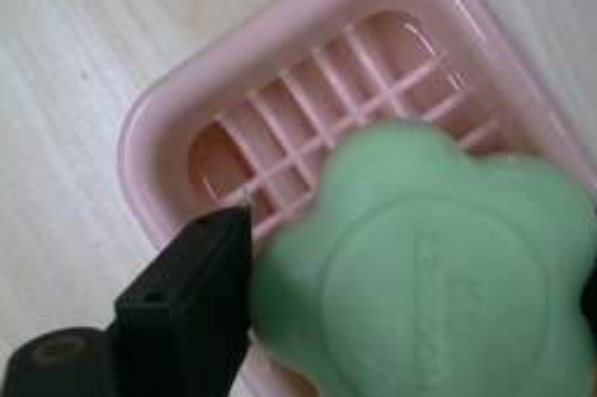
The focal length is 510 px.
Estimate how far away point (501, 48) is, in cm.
10.2
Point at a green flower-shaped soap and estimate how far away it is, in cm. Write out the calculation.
Position in the image: (431, 299)
Opposite edges: (252, 295), (579, 301)
Size in the image = sqrt((579 - 252)^2 + (301 - 295)^2) = 327 px
Physical size: about 4.8 cm
Depth = focal length * physical size / size in the image = 510 * 4.8 / 327 = 7.5 cm
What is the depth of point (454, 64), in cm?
11.1
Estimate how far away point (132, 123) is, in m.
0.105
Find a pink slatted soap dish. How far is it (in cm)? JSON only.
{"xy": [222, 85], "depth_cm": 10.7}
